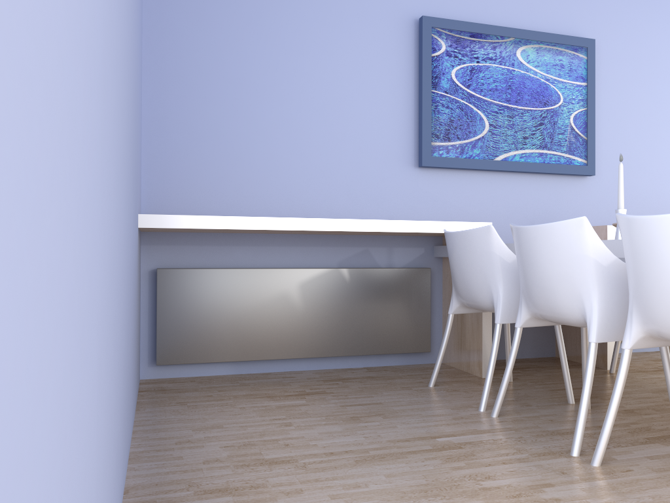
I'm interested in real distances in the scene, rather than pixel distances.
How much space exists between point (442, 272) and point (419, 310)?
301 millimetres

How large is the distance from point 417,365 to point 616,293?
167 cm

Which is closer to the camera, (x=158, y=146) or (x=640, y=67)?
(x=158, y=146)

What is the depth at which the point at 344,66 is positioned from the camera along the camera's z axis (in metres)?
3.40

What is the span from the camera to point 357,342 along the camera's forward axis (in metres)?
3.33

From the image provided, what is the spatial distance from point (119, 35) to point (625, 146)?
3.67 metres

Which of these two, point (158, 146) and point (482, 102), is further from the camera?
point (482, 102)

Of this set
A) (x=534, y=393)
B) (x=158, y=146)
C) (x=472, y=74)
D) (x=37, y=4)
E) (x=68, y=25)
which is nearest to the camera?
(x=37, y=4)

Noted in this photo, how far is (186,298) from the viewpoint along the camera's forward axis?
3.05 meters

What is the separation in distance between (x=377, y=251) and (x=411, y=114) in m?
0.86

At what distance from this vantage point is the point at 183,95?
3.13 m

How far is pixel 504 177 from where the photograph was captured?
3710mm

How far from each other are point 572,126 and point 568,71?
36cm

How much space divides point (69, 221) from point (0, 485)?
0.31 meters

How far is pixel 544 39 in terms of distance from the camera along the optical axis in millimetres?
3722

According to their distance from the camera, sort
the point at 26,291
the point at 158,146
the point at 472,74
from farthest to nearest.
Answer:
1. the point at 472,74
2. the point at 158,146
3. the point at 26,291

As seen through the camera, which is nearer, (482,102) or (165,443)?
(165,443)

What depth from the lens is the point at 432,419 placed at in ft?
7.64

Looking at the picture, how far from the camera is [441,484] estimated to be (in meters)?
1.66

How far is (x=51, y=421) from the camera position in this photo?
1.62 feet

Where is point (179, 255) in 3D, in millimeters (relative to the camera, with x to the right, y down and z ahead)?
(-836, 19, 3120)

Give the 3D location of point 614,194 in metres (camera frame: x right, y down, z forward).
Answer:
(1.91, -0.39, 3.96)

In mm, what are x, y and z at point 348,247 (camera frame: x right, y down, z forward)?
(79, -21, 3399)
